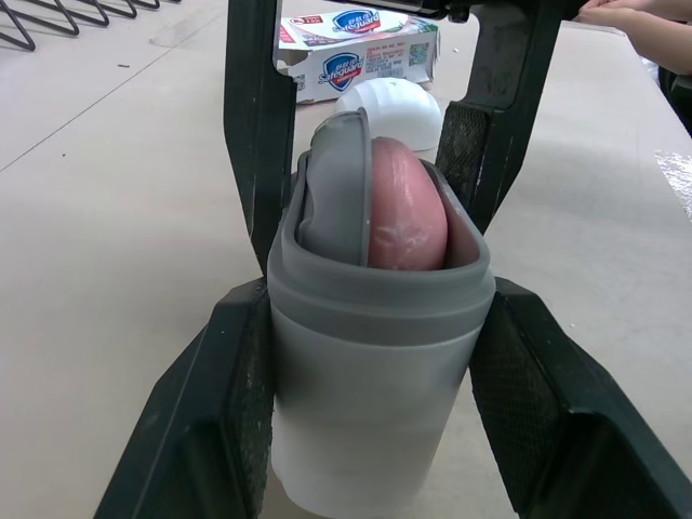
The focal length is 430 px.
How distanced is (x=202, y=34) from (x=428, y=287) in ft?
1.226

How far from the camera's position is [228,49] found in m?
0.088

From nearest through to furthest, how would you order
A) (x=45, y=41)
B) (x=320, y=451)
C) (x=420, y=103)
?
1. (x=320, y=451)
2. (x=420, y=103)
3. (x=45, y=41)

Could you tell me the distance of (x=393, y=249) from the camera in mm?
74

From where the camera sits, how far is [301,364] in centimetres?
7.5

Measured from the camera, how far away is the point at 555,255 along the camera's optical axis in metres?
0.201

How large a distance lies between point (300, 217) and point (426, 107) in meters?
0.190

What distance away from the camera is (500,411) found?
0.077 meters

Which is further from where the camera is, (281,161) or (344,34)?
(344,34)

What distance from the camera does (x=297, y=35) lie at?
0.890ft

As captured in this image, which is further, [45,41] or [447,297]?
[45,41]

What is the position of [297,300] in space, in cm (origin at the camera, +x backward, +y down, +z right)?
(-6.9, 0.6, -0.8)

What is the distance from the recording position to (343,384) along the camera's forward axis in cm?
7.3

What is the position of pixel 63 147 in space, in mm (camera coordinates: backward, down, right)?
(-230, -62, -156)

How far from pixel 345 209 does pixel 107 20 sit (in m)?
0.393

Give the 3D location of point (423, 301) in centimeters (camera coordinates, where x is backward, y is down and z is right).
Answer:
(-6.6, 0.6, 1.2)

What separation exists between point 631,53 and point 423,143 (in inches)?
11.78

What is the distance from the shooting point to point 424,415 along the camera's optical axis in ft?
0.267

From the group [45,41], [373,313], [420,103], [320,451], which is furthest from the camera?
[45,41]

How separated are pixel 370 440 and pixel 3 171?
0.240 m

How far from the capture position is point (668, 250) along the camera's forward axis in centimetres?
20.9

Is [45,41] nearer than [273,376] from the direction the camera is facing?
No
